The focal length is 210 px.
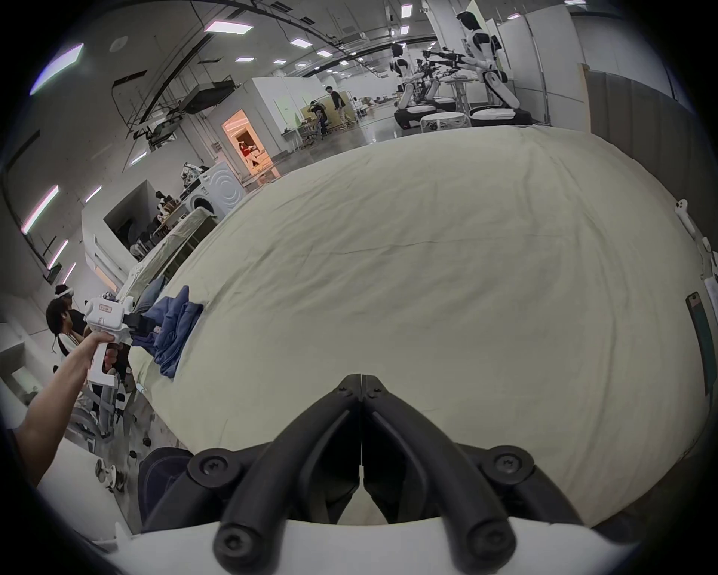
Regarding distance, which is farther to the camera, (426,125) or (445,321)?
(426,125)

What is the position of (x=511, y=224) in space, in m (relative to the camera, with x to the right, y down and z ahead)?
(0.215, -0.089, 0.241)

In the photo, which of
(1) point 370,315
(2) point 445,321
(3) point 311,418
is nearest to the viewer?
(3) point 311,418

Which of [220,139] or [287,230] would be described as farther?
[220,139]

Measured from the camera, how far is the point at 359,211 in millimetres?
400

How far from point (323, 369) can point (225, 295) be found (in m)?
0.307

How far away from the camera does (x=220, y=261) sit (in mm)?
530

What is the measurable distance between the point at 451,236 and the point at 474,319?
0.427ft

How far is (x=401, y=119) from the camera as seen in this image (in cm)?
277.1

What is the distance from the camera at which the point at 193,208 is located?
6.922 feet

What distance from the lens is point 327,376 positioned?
20.3 centimetres

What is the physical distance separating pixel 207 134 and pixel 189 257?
25.693 ft

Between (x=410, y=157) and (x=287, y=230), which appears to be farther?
(x=410, y=157)

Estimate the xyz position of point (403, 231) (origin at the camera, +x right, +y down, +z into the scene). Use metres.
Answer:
(0.067, -0.084, 0.308)

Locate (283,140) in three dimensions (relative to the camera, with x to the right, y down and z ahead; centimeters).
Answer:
(-246.7, -482.4, 564.7)

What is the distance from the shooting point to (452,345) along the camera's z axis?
17.8 centimetres

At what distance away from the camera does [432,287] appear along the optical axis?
0.744 feet

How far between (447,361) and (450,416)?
5.0 cm

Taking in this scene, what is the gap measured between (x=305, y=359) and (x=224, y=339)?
0.176 metres

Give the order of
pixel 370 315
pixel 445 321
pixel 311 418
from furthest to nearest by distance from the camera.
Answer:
1. pixel 370 315
2. pixel 445 321
3. pixel 311 418

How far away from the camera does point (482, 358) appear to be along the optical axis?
159 millimetres

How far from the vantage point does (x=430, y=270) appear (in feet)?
0.796

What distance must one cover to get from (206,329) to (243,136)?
874.7cm
